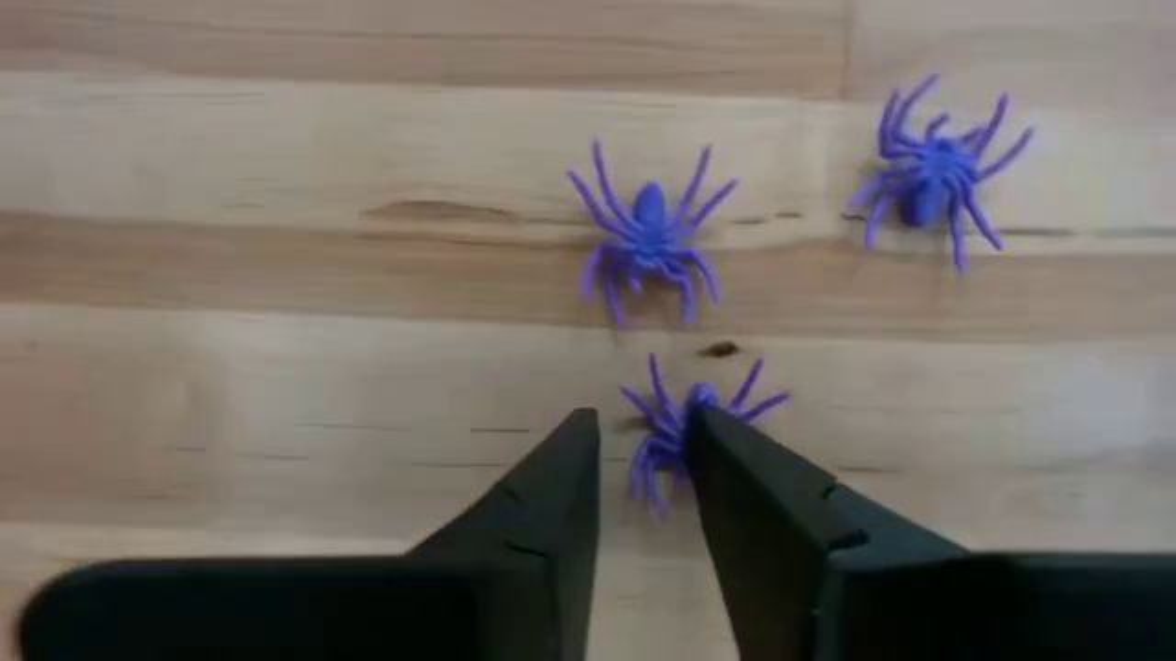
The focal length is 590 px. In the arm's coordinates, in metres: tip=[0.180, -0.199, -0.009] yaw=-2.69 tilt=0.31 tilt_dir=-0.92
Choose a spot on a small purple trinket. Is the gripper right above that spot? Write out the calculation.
Small purple trinket: at (658, 456)
Spot straight below the gripper: (655, 424)
Error right in the picture ≈ 0.001 m
Error up in the picture ≈ -0.007 m
Picture right, in the arm's axes = (cos(yaw), sin(yaw)) = (cos(-2.69), sin(-2.69)) = (-0.900, -0.436)
Picture up, in the arm's axes = (-sin(yaw), cos(yaw)) = (0.436, -0.900)
Move = error right × picture right + error up × picture up = 0.001 × (-0.900, -0.436) + (-0.007) × (0.436, -0.900) = (-0.004, 0.006) m
New position = tip + move = (0.180, -0.199) + (-0.004, 0.006) = (0.176, -0.193) m
Distance to move = √((-0.004)² + 0.006²) = 0.007 m
Lined up (within 0.02 m)? 0.007 < 0.02, so yes
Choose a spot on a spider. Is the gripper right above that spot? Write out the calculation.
Spider: at (932, 175)
Spot straight below the gripper: (655, 424)
Error right in the picture ≈ 0.052 m
Error up in the picture ≈ 0.047 m
Picture right, in the arm's axes = (cos(yaw), sin(yaw)) = (cos(-2.69), sin(-2.69)) = (-0.900, -0.436)
Picture up, in the arm's axes = (-sin(yaw), cos(yaw)) = (0.436, -0.900)
Move = error right × picture right + error up × picture up = 0.052 × (-0.900, -0.436) + 0.047 × (0.436, -0.900) = (-0.026, -0.065) m
New position = tip + move = (0.180, -0.199) + (-0.026, -0.065) = (0.154, -0.264) m
Distance to move = √((-0.026)² + (-0.065)²) = 0.070 m
Lined up (within 0.02 m)? 0.070 ≥ 0.02, so no
